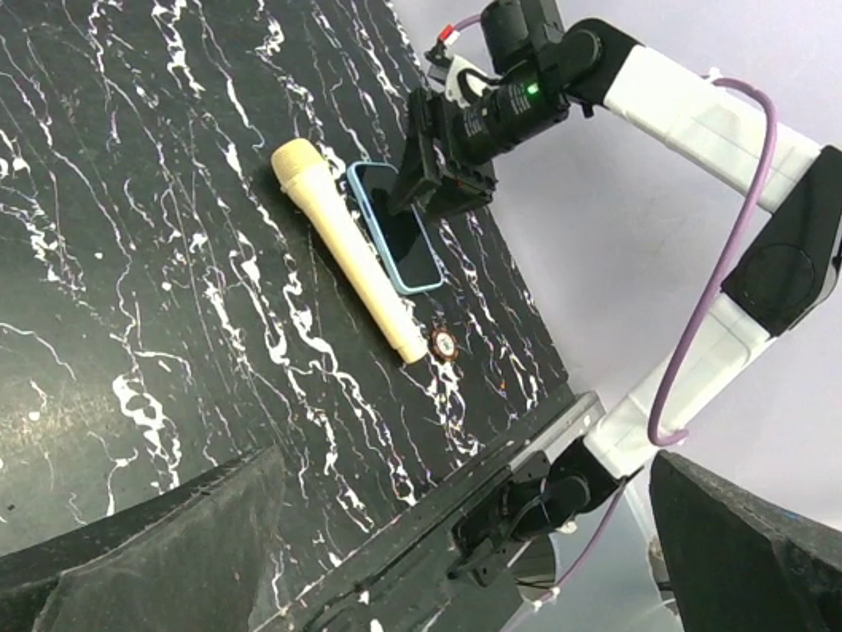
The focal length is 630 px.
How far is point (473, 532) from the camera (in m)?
0.633
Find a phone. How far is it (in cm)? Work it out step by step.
Pixel: (406, 253)
Edges: (368, 163), (423, 291)
Size in pixels = sqrt((423 - 368)^2 + (291 - 163)^2) = 139 px
Actual size ≈ 15.6 cm
Depth = focal length * actual size / size in pixels = 630 * 15.6 / 139 = 70.7 cm
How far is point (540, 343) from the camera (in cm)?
86.0
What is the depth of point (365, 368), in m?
0.598
